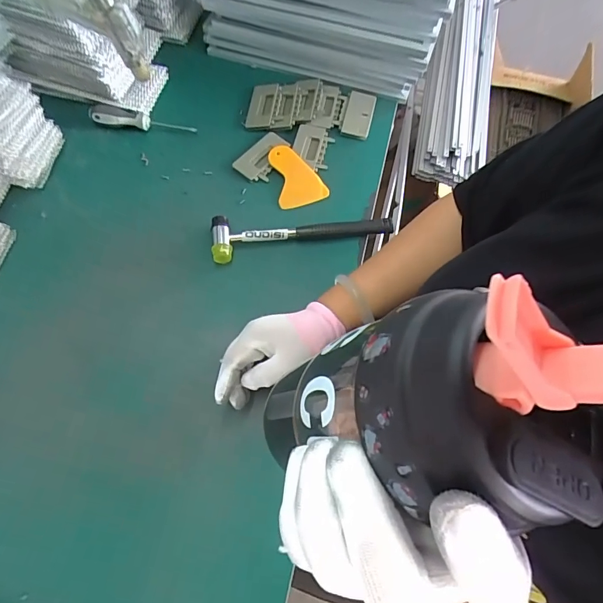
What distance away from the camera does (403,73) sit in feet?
2.015

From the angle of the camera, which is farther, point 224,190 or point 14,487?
point 224,190

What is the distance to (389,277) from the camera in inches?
17.52

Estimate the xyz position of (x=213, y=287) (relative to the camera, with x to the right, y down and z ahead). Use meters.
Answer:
(-0.120, -0.019, 0.561)

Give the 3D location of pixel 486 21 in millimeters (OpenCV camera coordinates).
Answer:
(400, -606, 895)

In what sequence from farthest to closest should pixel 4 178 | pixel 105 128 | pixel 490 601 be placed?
pixel 105 128, pixel 4 178, pixel 490 601

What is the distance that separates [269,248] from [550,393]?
46.3 cm

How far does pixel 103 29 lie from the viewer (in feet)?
0.722

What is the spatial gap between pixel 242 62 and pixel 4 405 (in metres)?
0.611

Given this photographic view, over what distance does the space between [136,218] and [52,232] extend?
4.38 inches

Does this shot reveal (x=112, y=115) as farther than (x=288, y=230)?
Yes

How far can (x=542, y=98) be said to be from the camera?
1.115 m

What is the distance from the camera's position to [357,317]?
1.483ft

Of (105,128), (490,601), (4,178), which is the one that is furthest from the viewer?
(105,128)

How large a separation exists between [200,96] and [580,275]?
605 mm

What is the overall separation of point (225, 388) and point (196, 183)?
315 mm

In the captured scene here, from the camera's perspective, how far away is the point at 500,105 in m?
1.118

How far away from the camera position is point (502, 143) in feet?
3.666

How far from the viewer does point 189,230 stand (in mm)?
559

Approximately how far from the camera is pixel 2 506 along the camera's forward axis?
1.500 feet

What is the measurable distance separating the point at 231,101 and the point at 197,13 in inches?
7.14

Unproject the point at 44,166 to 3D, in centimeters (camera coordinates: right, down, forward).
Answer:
(-35.6, -18.7, 57.4)
